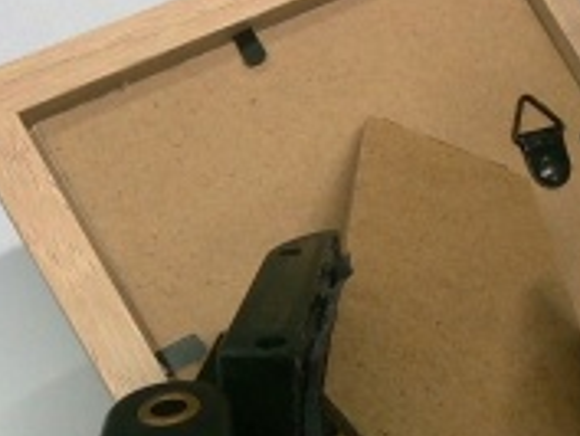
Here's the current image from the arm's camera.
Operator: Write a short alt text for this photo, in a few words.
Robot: Black gripper over a wooden frame's back
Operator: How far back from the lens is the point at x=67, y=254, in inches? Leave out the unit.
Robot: 4.2
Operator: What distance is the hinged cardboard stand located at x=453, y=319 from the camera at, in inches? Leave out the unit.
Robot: 3.7
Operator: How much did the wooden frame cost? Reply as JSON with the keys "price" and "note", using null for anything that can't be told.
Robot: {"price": null, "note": "The photo doesn't show what the frame cost."}
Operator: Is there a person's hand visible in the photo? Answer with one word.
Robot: No
